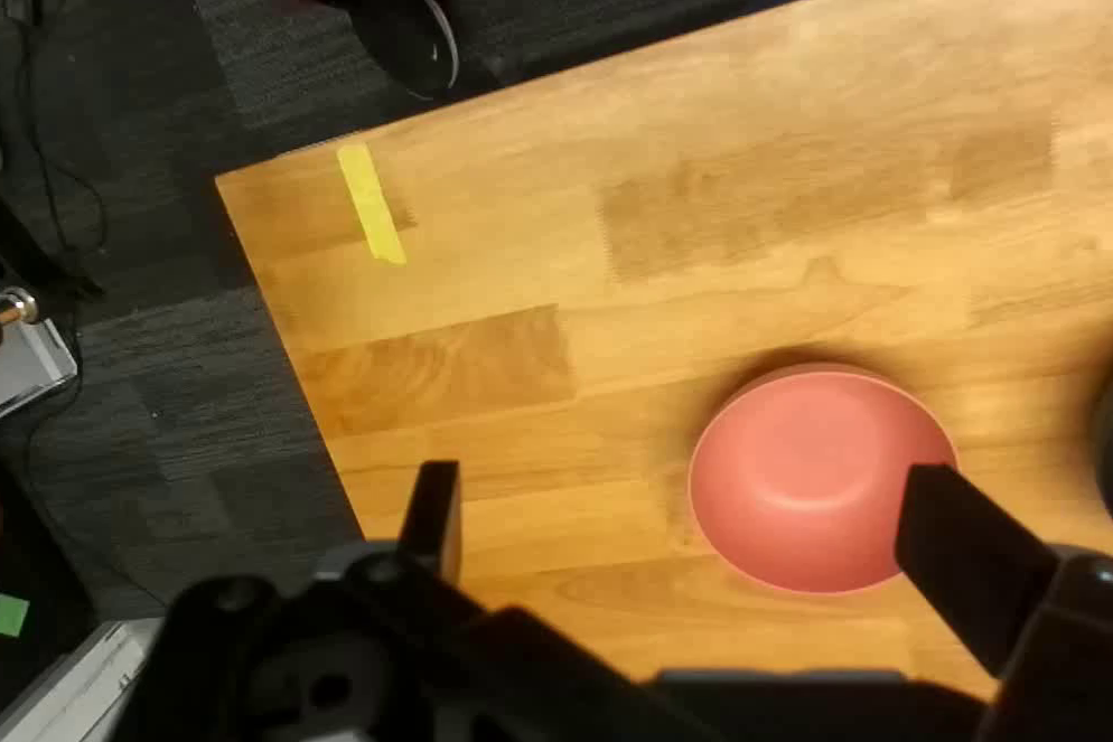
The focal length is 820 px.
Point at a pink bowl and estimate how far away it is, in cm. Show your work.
Position in the image: (814, 442)
Edges: (759, 581), (868, 373)
Span in the image = √((868 − 759)² + (581 − 373)²) = 235 px
Actual span ≈ 16.7 cm
Distance = focal length × actual span / span in the image = 820 × 16.7 / 235 = 58.3 cm
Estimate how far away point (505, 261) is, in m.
0.590
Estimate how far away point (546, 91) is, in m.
0.534
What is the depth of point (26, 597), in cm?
195.2
